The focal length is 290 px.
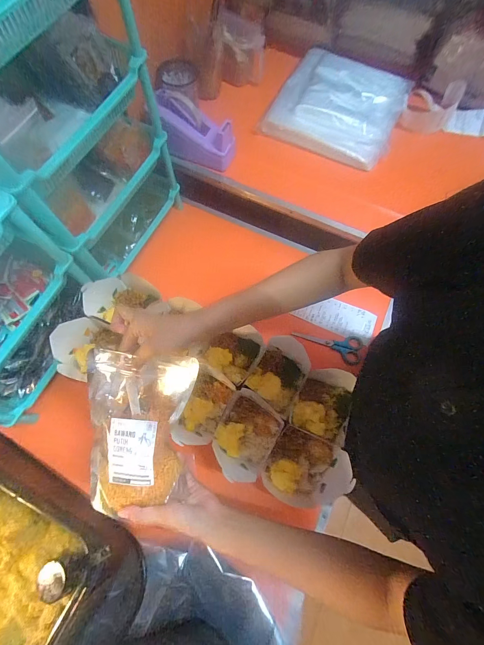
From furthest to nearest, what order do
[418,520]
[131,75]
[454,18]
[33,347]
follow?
[454,18] → [33,347] → [131,75] → [418,520]

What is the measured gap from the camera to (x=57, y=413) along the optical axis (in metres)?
0.59

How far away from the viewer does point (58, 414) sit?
0.59 m

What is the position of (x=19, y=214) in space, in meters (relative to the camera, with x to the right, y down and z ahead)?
(-0.287, -0.140, 0.371)

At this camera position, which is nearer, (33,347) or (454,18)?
(33,347)

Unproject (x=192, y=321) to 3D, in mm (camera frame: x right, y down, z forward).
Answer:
(-67, -1, 385)

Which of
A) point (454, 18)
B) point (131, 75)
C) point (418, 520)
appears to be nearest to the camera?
point (418, 520)

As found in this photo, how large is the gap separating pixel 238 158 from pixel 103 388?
0.62 meters

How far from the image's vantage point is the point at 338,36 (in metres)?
0.81

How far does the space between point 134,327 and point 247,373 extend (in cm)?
27.5

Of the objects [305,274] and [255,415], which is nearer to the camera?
[305,274]

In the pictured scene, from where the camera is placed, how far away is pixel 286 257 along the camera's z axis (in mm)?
739

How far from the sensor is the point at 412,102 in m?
0.71

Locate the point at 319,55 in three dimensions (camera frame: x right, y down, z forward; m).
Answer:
(0.204, -0.702, 0.757)

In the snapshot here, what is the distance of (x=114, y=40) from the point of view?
0.43m

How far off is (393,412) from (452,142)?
76.0cm

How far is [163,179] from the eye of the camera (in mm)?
711

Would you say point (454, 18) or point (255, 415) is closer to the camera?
point (255, 415)

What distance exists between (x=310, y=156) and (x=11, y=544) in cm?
96.7

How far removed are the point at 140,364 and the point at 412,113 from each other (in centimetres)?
84.0

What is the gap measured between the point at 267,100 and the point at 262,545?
3.652 feet

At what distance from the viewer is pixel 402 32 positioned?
0.82 m

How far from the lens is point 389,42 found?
84.4 cm
